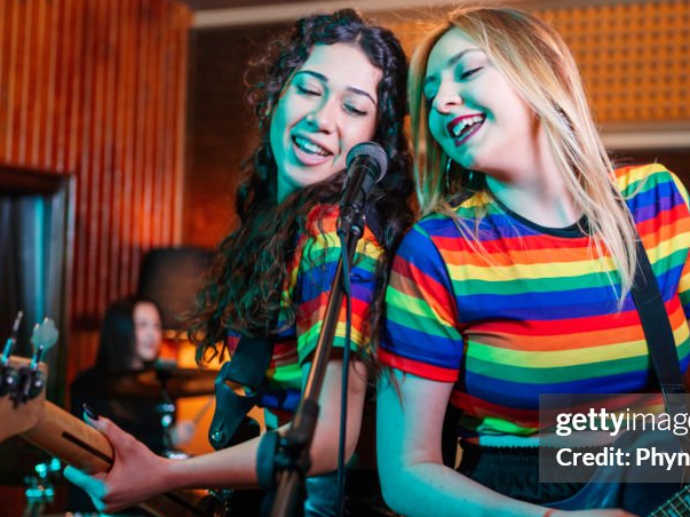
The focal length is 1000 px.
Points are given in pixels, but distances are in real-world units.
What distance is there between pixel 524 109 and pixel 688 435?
586 millimetres

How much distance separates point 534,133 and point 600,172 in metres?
0.12

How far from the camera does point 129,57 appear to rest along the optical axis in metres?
5.28

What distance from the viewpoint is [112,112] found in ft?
17.0

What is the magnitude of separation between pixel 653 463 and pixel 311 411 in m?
0.55

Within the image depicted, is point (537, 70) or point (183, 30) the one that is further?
point (183, 30)

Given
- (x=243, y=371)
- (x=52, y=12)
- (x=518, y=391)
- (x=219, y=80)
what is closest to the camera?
(x=518, y=391)

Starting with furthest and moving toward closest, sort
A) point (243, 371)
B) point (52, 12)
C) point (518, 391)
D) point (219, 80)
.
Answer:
point (219, 80) > point (52, 12) > point (243, 371) > point (518, 391)

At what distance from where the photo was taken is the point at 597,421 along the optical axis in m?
1.53

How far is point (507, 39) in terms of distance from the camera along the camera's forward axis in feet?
5.38

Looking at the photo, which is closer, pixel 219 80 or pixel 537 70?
pixel 537 70

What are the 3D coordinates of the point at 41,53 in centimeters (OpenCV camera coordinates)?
(-137, -93, 471)

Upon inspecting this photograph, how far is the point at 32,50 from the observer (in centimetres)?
467

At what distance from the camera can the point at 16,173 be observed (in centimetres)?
458

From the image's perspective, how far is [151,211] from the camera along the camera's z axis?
18.0 feet

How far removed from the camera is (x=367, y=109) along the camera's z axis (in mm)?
1985

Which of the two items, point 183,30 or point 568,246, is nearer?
point 568,246

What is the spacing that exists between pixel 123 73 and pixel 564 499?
13.8 feet

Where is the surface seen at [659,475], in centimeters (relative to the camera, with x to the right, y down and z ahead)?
(48, 33, 148)

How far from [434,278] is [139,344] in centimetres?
313

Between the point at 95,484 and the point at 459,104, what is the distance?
84 centimetres

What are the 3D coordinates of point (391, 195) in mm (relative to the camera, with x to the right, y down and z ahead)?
(91, -122, 1923)

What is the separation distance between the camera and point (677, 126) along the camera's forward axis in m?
4.43
